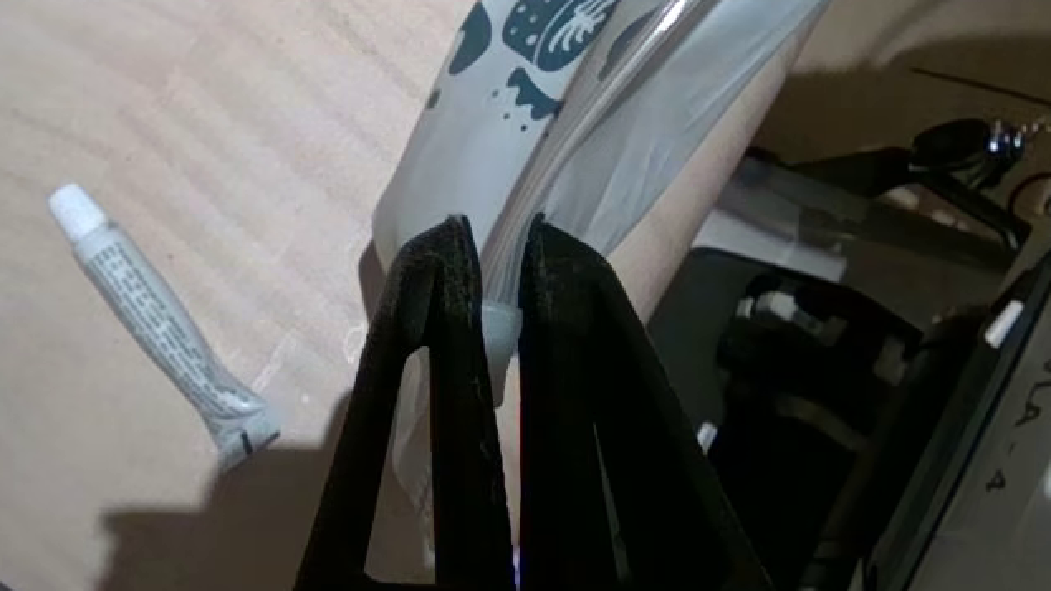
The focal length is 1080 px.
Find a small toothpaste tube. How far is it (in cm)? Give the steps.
Pixel: (235, 409)
Endpoints: (67, 184), (256, 450)
Apparent size = sqrt((256 - 67)^2 + (450 - 184)^2) = 326 px
Real size: about 7.3 cm
Distance from the camera = focal length * real size / apparent size = 1080 * 7.3 / 326 = 24.2 cm
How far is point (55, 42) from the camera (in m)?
0.255
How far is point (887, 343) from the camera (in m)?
0.838
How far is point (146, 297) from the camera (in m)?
0.239
